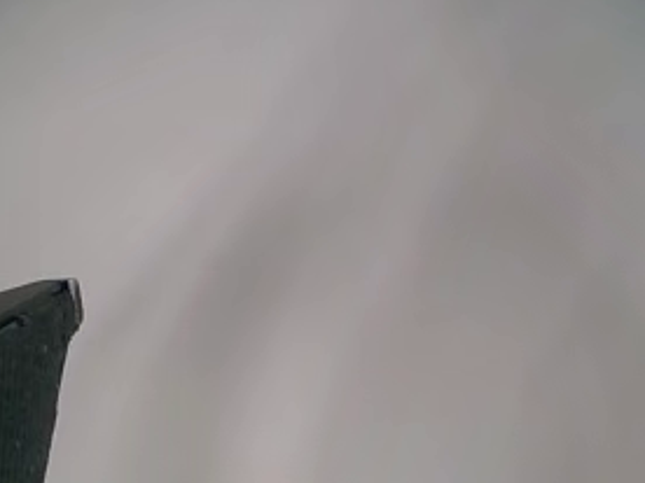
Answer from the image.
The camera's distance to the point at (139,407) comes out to 16.7 centimetres.
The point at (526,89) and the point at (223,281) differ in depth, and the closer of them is the point at (223,281).
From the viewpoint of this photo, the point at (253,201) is 19.9 centimetres away.
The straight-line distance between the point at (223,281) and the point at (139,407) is 3.2 centimetres.
